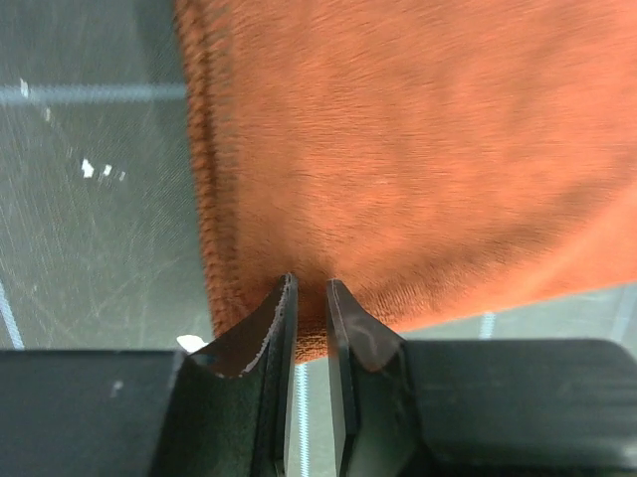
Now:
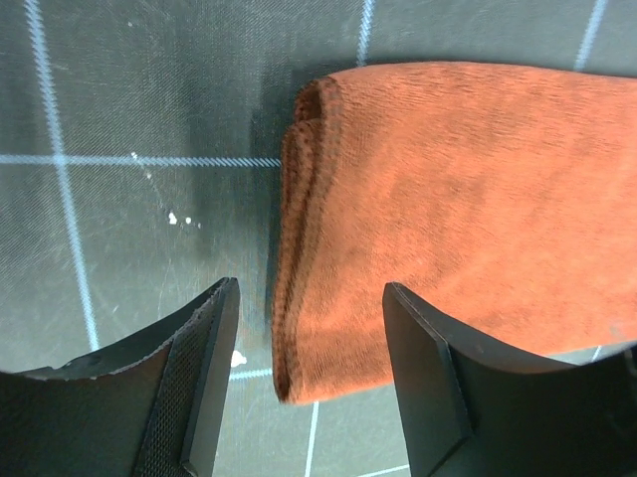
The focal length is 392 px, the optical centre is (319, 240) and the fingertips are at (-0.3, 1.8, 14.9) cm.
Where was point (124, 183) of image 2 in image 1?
[18, 124]
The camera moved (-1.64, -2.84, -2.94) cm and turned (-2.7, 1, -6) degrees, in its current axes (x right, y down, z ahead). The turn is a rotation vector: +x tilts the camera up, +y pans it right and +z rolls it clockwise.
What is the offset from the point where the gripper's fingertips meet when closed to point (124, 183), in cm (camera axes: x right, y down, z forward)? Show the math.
Same point in image 1: (18, 124)
Lens distortion: small
Corrected for the turn = (18, 124) rotated by (2.7, -1, 6) degrees = (17, 70)
Shift in y = 70 - 183 = -113 px
Pixels from centre = 70 - 240 = -170 px
Depth = (focal length · move down - pixels from centre · move ahead) / shift = (392 · (-2.84) - (-170) · (-2.94)) / (-113) = (-1113.28 - 499.8) / (-113) = -1613.08 / (-113) = 14.3 cm
Right of the camera = (x - centre x) · depth / focal length = (124 - 319) · 14.3 / 392 = -7.1 cm
Down from the camera = (y - centre y) · depth / focal length = (183 - 240) · 14.3 / 392 = -2.1 cm
Offset = (right, down, depth) - fingertips = (-7.1, -2.1, 14.3) - (-0.3, 1.8, 14.9) = (-6.8, -3.9, -0.6) cm
Would closing now pinch that exact spot? no
